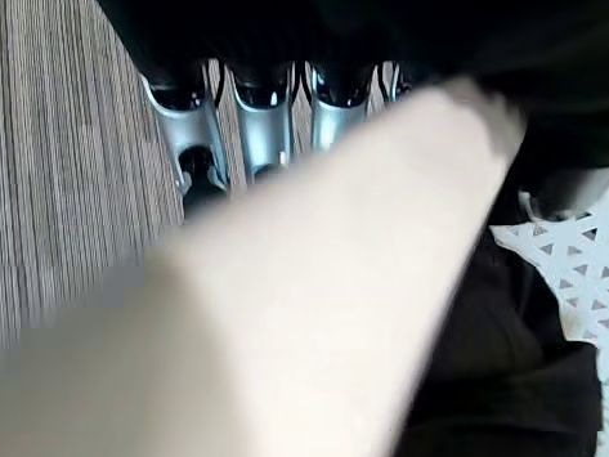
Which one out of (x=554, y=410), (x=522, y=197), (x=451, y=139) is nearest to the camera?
(x=451, y=139)

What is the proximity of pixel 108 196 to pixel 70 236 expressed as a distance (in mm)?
87

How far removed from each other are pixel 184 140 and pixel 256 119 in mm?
21

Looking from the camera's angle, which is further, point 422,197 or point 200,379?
point 422,197

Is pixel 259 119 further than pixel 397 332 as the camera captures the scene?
Yes

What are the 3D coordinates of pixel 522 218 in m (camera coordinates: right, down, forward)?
(0.059, -0.003, 0.108)

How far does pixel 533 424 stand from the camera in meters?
0.12

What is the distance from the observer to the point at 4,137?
58.5cm

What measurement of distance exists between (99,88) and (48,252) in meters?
0.29

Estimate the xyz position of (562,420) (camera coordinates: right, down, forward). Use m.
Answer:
(0.088, 0.066, 0.129)

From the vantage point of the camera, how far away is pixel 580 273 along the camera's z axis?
0.595ft

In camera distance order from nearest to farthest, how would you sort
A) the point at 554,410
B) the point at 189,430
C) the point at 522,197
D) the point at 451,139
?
the point at 189,430, the point at 451,139, the point at 522,197, the point at 554,410

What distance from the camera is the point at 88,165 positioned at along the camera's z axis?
644 mm

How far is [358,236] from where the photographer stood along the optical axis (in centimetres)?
6.1

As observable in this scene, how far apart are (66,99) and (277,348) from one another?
0.74m

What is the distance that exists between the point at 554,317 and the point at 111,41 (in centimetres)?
79.9

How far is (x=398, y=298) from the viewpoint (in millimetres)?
62

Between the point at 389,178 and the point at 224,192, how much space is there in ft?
0.23

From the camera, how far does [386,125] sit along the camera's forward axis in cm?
6.9

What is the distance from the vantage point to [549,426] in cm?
12.5

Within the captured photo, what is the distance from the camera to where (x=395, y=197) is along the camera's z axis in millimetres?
66

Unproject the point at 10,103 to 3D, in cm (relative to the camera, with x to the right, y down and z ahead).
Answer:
(-41.4, -17.4, 60.5)

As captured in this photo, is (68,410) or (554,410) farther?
(554,410)
